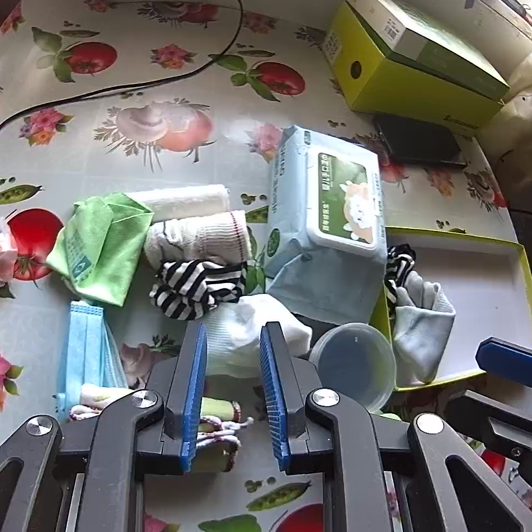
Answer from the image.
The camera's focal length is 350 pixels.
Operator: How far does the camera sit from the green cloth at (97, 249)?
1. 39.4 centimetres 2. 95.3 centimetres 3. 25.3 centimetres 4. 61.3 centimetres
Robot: 3
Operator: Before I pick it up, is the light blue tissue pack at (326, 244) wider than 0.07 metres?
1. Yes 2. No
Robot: 1
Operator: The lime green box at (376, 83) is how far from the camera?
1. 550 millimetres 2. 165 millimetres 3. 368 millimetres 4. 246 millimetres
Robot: 3
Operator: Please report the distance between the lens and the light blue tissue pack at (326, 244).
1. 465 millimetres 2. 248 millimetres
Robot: 2
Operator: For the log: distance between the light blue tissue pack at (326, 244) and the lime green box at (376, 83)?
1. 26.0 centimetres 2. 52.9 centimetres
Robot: 1
